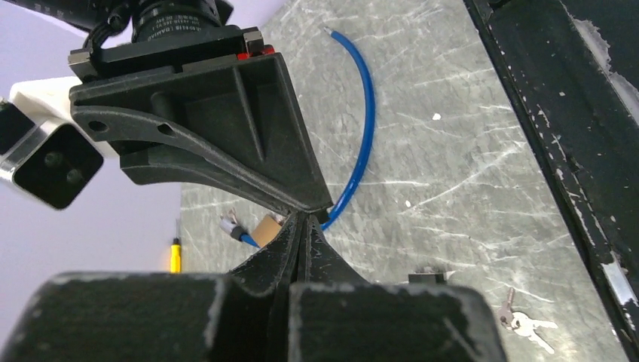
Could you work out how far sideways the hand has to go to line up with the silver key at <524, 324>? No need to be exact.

182 millimetres right

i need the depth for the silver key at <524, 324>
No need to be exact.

Approx. 275 millimetres

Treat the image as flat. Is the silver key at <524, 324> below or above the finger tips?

Below

